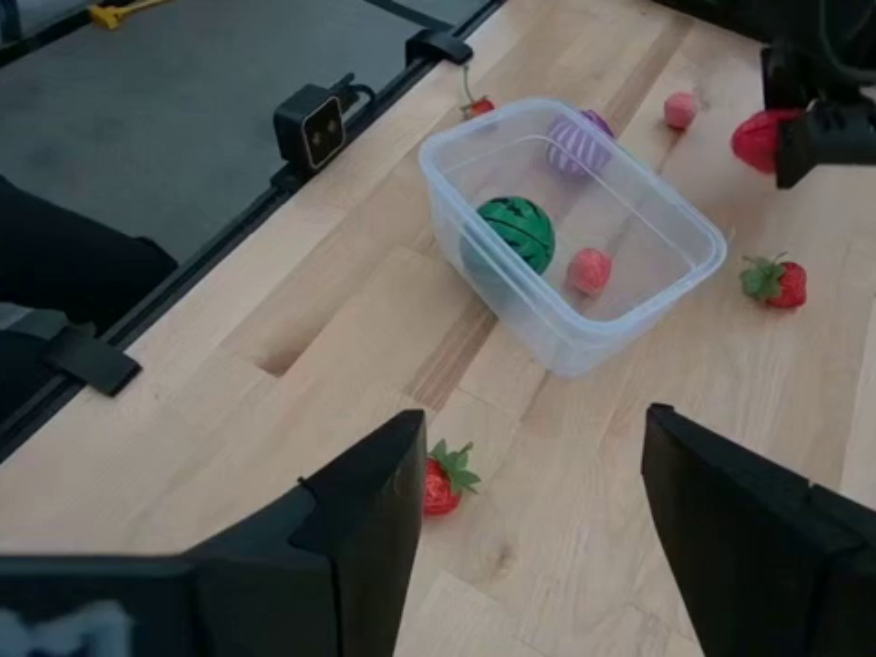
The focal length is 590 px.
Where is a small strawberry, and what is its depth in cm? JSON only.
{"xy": [771, 280], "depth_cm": 41.3}
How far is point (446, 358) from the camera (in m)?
0.371
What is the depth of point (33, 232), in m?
0.701
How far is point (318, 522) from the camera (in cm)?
6.4
